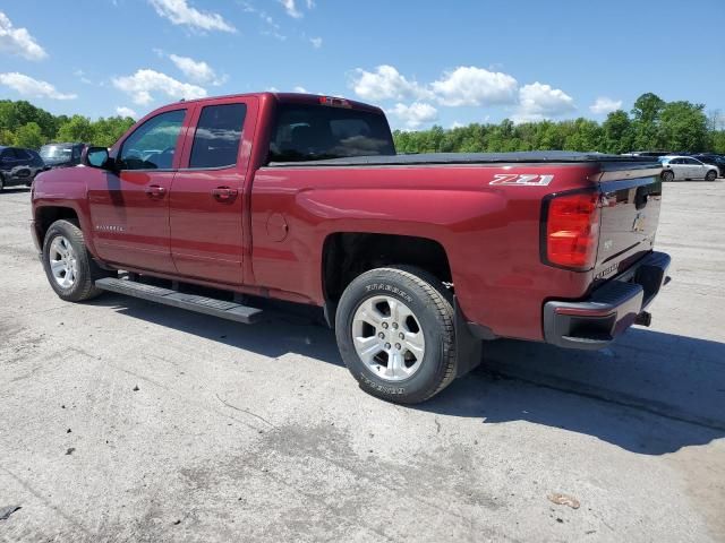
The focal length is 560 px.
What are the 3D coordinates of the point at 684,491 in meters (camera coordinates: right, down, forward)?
(1.56, 1.07, 2.71)

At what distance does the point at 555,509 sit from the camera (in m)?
2.57

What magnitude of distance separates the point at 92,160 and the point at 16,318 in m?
1.79

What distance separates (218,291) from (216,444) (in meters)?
2.28

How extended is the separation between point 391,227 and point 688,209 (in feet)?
52.8

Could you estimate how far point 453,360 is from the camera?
11.0 feet

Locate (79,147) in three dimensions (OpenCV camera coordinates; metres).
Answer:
(-12.38, -5.43, 24.48)

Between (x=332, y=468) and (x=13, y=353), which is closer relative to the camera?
(x=332, y=468)

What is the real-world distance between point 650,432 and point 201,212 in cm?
348

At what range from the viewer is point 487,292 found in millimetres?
3135

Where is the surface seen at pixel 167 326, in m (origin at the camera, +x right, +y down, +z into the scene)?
(-1.85, 0.52, 5.28)

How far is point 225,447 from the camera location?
3129mm

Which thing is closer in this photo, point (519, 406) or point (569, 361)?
point (519, 406)

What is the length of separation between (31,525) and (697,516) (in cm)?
298

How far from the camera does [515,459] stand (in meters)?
3.00

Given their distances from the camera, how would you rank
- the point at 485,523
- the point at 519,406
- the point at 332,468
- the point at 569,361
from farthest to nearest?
the point at 569,361
the point at 519,406
the point at 332,468
the point at 485,523

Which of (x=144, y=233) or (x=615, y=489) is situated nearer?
(x=615, y=489)

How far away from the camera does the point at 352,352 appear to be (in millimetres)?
3750

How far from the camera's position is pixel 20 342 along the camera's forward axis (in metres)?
4.83

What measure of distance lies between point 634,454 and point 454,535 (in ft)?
4.18

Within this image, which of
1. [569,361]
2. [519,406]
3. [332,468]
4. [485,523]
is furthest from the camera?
[569,361]

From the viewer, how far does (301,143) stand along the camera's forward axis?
4473mm

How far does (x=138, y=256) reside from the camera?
16.9 feet
